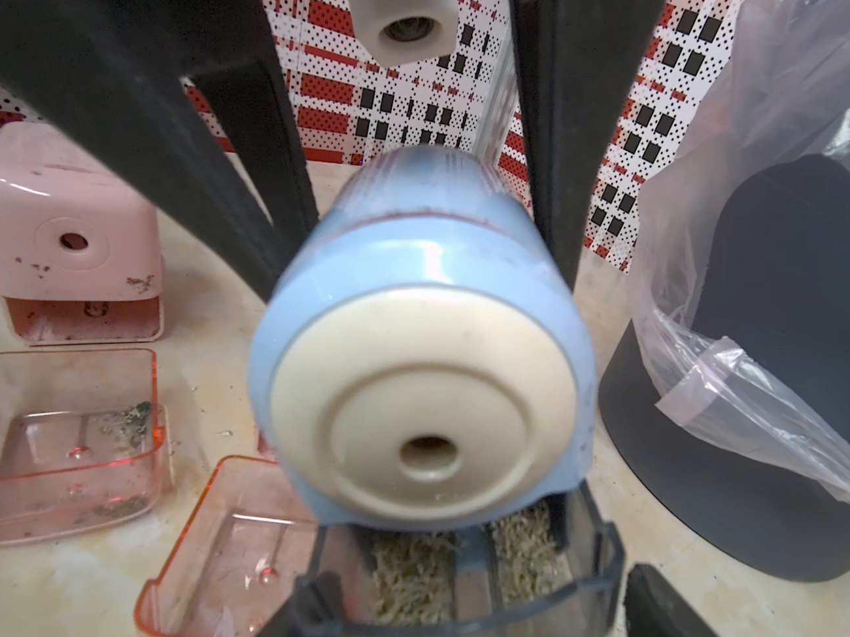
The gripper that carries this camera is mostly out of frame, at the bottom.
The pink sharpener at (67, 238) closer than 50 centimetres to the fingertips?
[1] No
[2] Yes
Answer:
[2]
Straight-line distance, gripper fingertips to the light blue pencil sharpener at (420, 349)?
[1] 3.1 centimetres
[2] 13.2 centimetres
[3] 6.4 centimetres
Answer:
[3]
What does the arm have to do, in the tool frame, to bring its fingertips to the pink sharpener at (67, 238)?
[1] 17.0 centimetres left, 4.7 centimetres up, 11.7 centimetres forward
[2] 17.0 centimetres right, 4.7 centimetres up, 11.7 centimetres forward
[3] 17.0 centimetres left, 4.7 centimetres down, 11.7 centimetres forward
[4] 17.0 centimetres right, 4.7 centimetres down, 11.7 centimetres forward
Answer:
[1]
